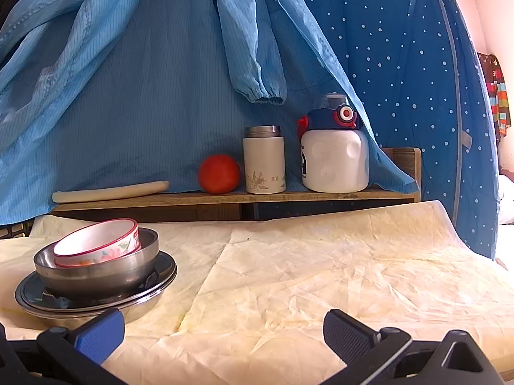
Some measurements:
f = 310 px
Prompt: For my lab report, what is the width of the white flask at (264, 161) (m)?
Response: 0.065 metres or so.

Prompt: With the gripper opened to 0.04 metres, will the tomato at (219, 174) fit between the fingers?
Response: nope

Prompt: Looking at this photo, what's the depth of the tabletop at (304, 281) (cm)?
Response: That's 30.5 centimetres.

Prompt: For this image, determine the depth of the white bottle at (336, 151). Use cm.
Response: 42.6 centimetres from the camera.

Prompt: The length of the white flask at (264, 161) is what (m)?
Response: My estimate is 0.108 metres.

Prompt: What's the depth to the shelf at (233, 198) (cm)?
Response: Approximately 49.5 centimetres.

